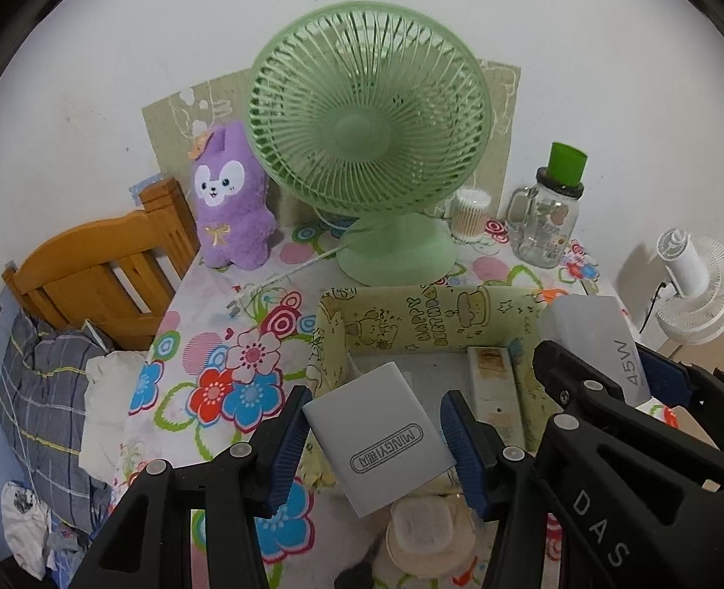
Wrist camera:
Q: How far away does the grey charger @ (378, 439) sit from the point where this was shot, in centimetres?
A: 9.0 cm
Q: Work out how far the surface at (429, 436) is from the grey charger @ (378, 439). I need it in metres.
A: 0.017 m
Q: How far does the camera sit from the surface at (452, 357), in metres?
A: 0.294 m
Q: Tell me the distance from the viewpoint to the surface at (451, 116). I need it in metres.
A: 0.192 m
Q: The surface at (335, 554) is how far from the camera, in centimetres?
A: 17.7 cm
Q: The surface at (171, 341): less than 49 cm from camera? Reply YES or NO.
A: YES
